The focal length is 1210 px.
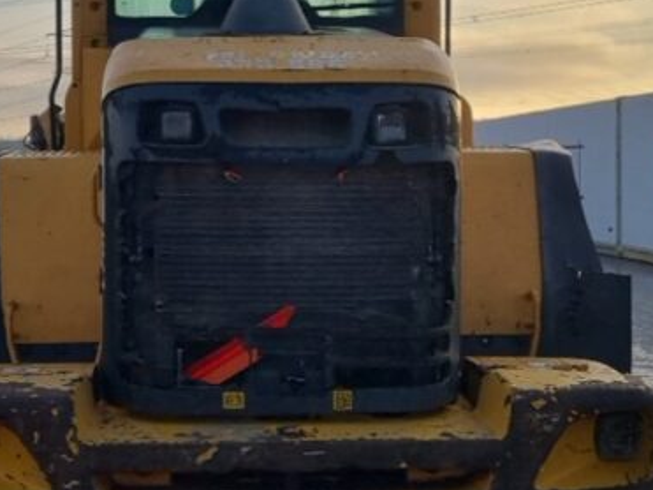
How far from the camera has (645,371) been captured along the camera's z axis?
1047cm

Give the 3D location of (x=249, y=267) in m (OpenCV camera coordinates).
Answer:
(-0.24, 0.07, 3.72)

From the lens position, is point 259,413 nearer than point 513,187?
Yes

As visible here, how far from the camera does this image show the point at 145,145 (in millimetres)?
3634

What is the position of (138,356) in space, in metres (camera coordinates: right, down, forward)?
(-0.58, 0.35, 3.75)

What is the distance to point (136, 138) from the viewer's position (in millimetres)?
3638

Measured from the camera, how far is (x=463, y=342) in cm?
432

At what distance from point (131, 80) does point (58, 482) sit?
120 cm

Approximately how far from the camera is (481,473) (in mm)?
3636

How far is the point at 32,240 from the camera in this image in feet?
13.8

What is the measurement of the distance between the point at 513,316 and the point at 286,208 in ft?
3.60

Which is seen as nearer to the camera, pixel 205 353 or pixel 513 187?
pixel 205 353

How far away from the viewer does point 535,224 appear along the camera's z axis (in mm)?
4411

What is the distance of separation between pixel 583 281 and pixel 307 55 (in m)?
1.40

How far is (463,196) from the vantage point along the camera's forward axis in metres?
4.37

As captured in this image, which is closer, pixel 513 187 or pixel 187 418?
pixel 187 418

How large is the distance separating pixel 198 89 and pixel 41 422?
3.52ft

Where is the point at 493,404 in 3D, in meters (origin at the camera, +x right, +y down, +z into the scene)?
(0.51, 0.48, 3.73)

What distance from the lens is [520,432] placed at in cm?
359

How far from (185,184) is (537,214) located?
55.4 inches

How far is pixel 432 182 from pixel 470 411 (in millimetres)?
734
